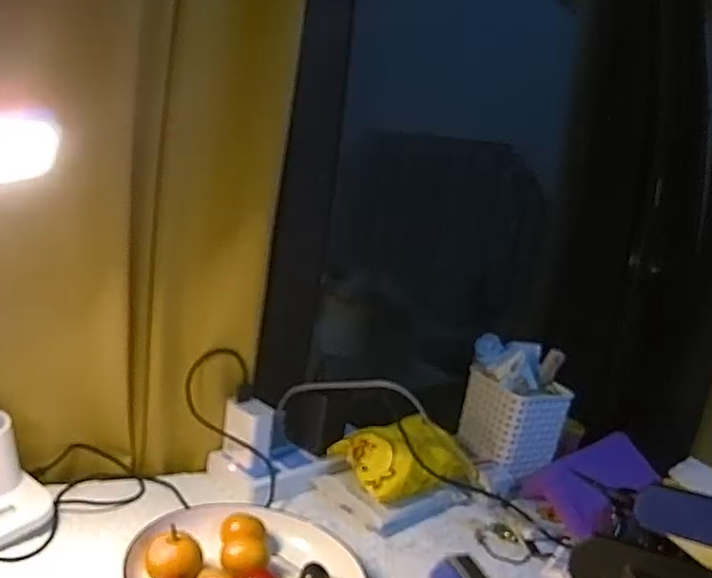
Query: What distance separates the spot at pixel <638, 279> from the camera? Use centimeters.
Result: That's 105.2 centimeters.
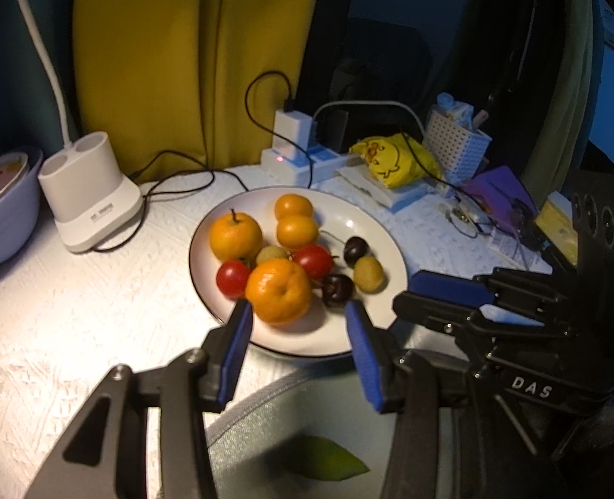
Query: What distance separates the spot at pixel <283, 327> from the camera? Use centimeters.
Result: That's 17.7 centimeters.
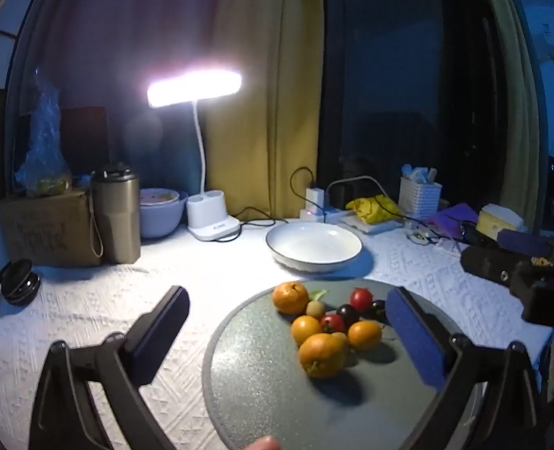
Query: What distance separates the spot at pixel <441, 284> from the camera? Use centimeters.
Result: That's 32.8 centimeters.
